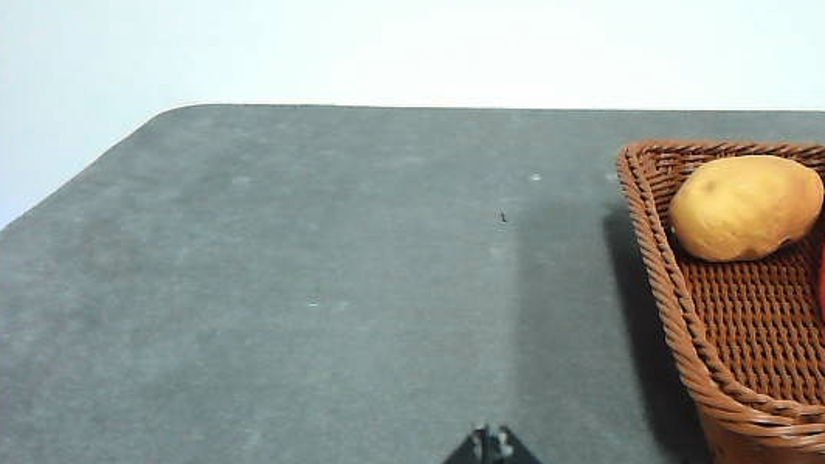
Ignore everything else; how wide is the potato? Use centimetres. 6.2 cm
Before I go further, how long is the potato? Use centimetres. 8.9 cm
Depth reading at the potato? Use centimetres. 39.5 cm
